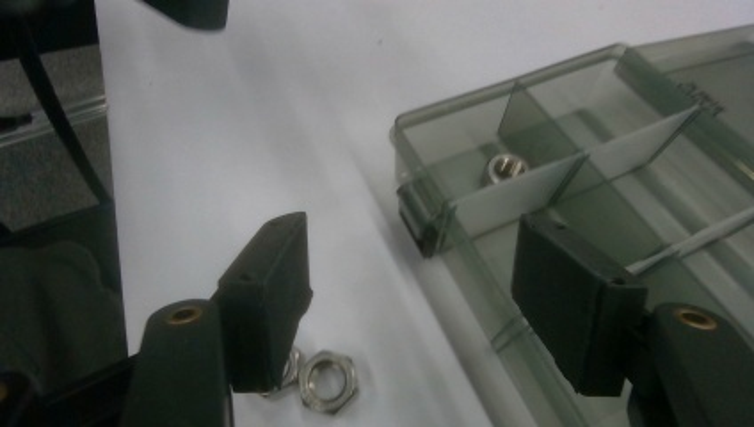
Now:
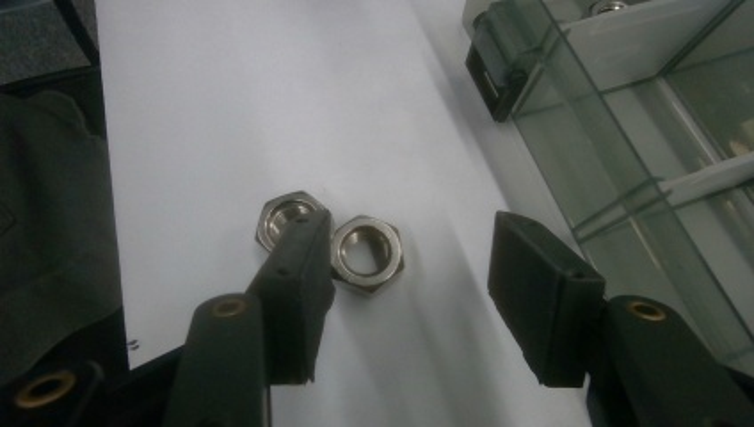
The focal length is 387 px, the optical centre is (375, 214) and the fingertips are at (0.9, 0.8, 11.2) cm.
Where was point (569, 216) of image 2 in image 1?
[487, 330]
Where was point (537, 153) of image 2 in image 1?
[457, 283]
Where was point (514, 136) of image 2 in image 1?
[441, 266]
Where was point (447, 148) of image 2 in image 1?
[390, 282]
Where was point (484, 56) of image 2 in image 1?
[407, 216]
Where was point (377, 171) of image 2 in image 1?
[336, 309]
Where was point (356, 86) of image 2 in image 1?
[318, 238]
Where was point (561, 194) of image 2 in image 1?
[477, 315]
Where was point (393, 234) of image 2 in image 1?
[348, 363]
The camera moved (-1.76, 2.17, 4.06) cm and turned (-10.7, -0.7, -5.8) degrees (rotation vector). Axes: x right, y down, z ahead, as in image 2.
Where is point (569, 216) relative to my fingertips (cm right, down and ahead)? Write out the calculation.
Match in image 1: (487, 330)
Lens distortion: small
Corrected for the turn = (487, 330) rotated by (10.7, 0.7, 5.8) degrees = (479, 265)
Shift in x = 479 − 569 = -90 px
Pixels from centre = 479 − 375 = 104 px
Depth = (focal length × move right − pixels from centre × move ahead) ÷ shift = (387 × (-1.76) − 104 × 4.06) ÷ (-90) = (-681.12 − 422.24) ÷ (-90) = -1103.36 ÷ (-90) = 12.3 cm
Right of the camera = (x − centre x) × depth ÷ focal length = (569 − 375) × 12.3 ÷ 387 = 6.2 cm
Down from the camera = (y − centre y) × depth ÷ focal length = (216 − 214) × 12.3 ÷ 387 = 0.1 cm
Offset = (right, down, depth) − fingertips = (6.2, 0.1, 12.3) − (0.9, 0.8, 11.2) = (5.3, -0.7, 1.1) cm
Would the fingertips close on that exact spot? no
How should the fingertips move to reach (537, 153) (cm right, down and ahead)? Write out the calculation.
Match in image 1: (457, 283)
Lens distortion: small
Corrected for the turn = (457, 283) rotated by (10.7, 0.7, 5.8) degrees = (457, 218)
Shift in x = 457 − 537 = -80 px
Pixels from centre = 457 − 375 = 82 px
Depth = (focal length × move right − pixels from centre × move ahead) ÷ shift = (387 × (-1.76) − 82 × 4.06) ÷ (-80) = (-681.12 − 332.92) ÷ (-80) = -1014.04 ÷ (-80) = 12.7 cm
Right of the camera = (x − centre x) × depth ÷ focal length = (537 − 375) × 12.7 ÷ 387 = 5.3 cm
Down from the camera = (y − centre y) × depth ÷ focal length = (153 − 214) × 12.7 ÷ 387 = -2.0 cm
Offset = (right, down, depth) − fingertips = (5.3, -2.0, 12.7) − (0.9, 0.8, 11.2) = (4.4, -2.8, 1.5) cm
Would the fingertips close on that exact spot? no
